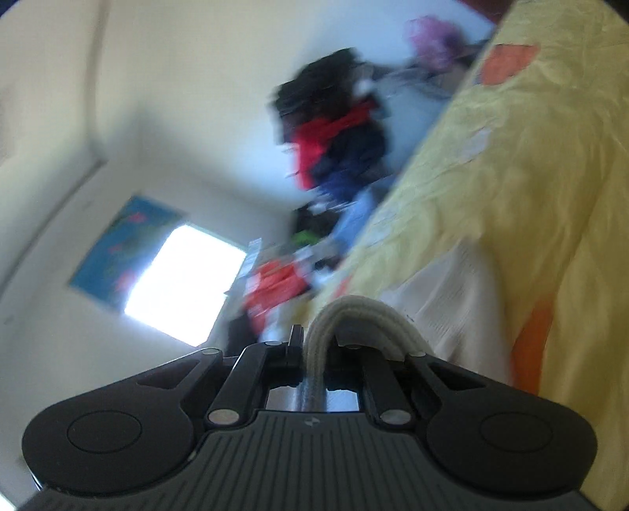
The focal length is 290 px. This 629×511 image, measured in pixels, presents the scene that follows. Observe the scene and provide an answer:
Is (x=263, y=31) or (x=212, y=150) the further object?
(x=212, y=150)

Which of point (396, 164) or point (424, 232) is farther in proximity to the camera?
point (396, 164)

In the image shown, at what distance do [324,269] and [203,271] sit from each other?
1.911m

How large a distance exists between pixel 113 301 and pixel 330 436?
265.9 cm

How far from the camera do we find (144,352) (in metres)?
1.984

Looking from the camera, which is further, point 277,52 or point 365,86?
point 277,52

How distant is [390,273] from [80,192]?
3.029 m

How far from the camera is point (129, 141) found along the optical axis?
98.10 inches

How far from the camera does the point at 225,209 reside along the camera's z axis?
2.922 metres

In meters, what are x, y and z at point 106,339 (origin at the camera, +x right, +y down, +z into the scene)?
(-1.656, 0.617, 1.896)

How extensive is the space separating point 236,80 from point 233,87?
0.227 feet

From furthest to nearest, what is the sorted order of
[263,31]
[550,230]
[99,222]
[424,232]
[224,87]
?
[99,222], [224,87], [263,31], [424,232], [550,230]

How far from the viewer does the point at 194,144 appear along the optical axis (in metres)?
2.589

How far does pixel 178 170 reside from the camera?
9.544 feet

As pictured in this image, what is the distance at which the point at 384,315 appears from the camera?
9.6 cm

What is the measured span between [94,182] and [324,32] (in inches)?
99.90

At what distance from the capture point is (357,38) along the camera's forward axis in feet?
5.032

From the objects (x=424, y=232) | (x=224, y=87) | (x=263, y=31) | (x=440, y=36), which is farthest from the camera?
(x=224, y=87)

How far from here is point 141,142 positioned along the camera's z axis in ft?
8.735

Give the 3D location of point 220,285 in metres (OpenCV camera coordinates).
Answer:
(-0.804, 0.198, 2.525)

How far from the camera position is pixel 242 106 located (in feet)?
7.104

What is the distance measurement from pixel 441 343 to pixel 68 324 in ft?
8.874

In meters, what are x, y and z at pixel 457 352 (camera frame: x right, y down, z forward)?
(0.114, 0.069, 0.200)
